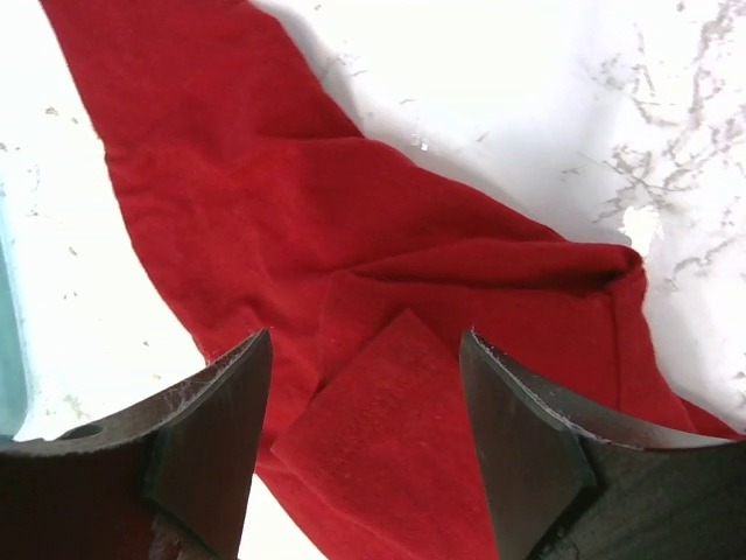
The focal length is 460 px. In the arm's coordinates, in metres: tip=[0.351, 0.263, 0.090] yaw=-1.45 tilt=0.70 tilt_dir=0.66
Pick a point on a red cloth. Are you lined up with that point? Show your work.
Red cloth: pixel (278, 221)
Going straight down, the gripper lands at: (392, 318)
Offset right in the picture ≈ -0.067 m
Offset up in the picture ≈ 0.030 m
Picture right, in the arm's axes = (cos(yaw), sin(yaw)) = (cos(-1.45), sin(-1.45)) = (0.121, -0.993)
Picture up, in the arm's axes = (-sin(yaw), cos(yaw)) = (0.993, 0.121)
Move = offset right × picture right + offset up × picture up = -0.067 × (0.121, -0.993) + 0.030 × (0.993, 0.121) = (0.022, 0.070) m
Target = tip + move = (0.351, 0.263) + (0.022, 0.070) = (0.373, 0.333) m
Distance to move = √(0.022² + 0.070²) = 0.073 m
Lined up (within 0.02 m)? 0.073 ≥ 0.02, so no
